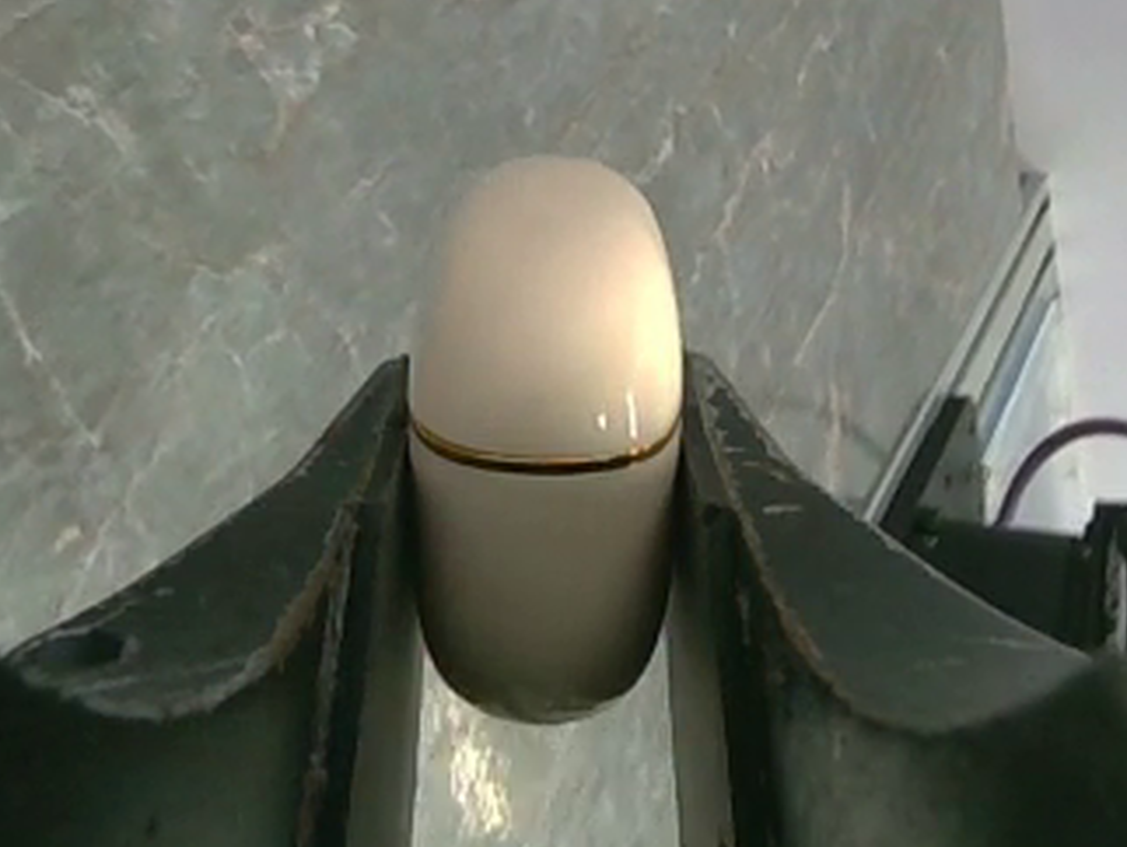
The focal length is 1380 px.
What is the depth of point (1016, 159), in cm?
69.5
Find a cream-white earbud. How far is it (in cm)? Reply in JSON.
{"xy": [551, 362], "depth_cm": 10.4}
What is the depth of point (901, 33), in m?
0.53
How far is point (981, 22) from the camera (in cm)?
63.7
